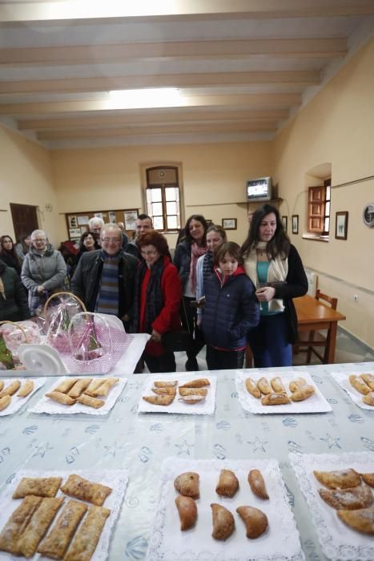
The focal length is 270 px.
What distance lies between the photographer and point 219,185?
22.6 ft

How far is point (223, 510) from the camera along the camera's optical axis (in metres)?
0.68

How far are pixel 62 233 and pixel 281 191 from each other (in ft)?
18.3

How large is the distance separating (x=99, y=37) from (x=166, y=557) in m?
4.30

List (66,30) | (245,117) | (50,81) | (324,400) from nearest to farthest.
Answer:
(324,400) < (66,30) < (50,81) < (245,117)

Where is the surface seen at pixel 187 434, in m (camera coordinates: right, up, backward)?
(0.00, -0.53, -0.93)

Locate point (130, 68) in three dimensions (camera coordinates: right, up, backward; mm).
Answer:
(-783, 2917, -3760)

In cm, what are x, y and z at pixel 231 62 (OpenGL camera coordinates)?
(62, 302, -379)

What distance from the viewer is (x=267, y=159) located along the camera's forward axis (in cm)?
688

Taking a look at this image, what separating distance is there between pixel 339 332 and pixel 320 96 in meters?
3.63

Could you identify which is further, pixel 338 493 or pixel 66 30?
pixel 66 30

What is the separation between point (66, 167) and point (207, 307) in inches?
263

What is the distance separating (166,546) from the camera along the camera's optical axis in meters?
0.62

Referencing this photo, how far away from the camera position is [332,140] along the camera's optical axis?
3.99 metres

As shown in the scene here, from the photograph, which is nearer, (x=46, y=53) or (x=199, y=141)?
(x=46, y=53)

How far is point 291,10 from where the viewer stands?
2641mm

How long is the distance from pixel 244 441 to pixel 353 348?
315 centimetres

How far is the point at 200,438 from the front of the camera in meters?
0.92

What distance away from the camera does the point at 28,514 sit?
71 cm

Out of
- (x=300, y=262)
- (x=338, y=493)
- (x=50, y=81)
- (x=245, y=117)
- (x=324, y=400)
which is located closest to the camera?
(x=338, y=493)

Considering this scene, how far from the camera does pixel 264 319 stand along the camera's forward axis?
1.80m

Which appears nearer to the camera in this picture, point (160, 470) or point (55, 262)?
point (160, 470)

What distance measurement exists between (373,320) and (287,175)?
3828 millimetres
